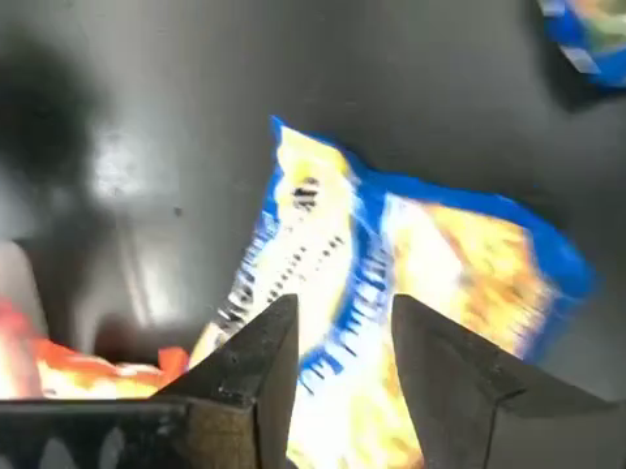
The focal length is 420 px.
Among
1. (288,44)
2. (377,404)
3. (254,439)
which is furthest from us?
(288,44)

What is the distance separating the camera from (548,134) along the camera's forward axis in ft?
0.49

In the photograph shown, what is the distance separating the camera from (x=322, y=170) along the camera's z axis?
0.16 m

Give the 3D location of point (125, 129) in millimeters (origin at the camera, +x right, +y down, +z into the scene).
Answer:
(-101, -56, 226)

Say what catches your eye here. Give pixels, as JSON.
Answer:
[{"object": "yellow-and-blue packet", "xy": [408, 287]}]

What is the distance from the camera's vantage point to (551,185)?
15.0cm

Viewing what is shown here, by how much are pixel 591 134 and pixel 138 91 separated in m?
0.20

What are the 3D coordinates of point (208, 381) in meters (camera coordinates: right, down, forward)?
(-0.016, 0.022, 0.062)

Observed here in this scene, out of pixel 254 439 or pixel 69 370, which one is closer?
pixel 254 439

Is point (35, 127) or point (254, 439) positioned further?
point (35, 127)

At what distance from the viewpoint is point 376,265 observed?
0.492 feet

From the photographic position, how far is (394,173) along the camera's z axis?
0.562 ft

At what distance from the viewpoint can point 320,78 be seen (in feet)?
0.58

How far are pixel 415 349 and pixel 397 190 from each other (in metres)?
0.08

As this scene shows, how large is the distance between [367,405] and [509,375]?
0.327 feet

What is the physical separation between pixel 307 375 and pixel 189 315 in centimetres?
9.1

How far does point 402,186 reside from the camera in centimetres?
15.6

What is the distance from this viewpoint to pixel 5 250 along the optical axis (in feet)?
0.83
